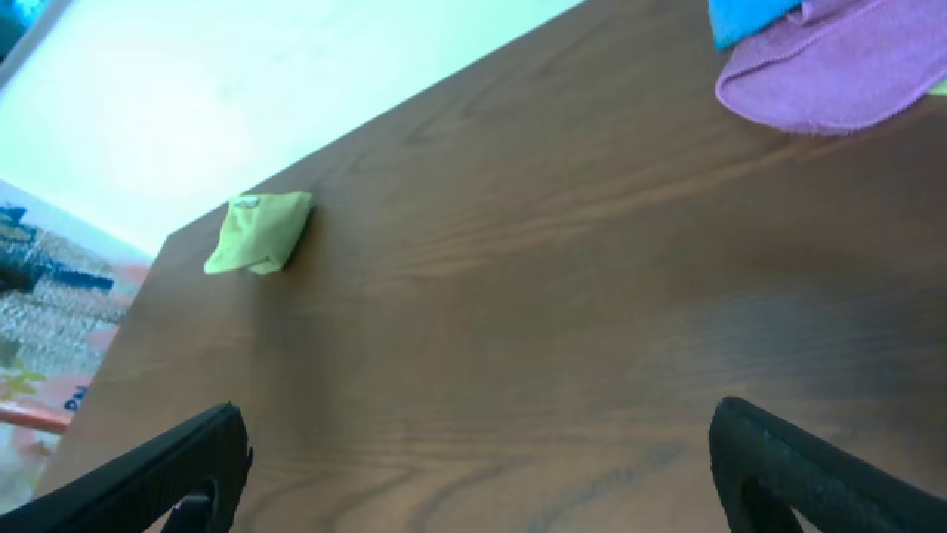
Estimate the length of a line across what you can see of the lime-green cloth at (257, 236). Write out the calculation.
Physical size ~ 11.9 cm
Endpoints: (257, 273), (259, 194)
Size in pixels = sqrt((259 - 257)**2 + (273 - 194)**2) = 79 px
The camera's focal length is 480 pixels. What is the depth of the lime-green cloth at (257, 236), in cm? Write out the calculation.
Depth = focal length * physical size / size in pixels = 480 * 11.9 / 79 = 72.3 cm
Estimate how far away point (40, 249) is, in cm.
104.8
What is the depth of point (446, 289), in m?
0.462
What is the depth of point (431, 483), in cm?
36.3
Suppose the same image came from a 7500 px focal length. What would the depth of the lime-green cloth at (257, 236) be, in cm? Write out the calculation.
Depth = focal length * physical size / size in pixels = 7500 * 11.9 / 79 = 1129.7 cm
